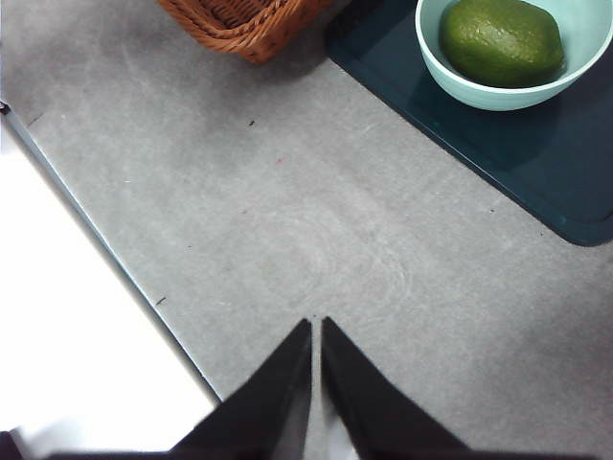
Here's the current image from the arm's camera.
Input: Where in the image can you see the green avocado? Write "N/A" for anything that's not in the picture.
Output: (501, 40)
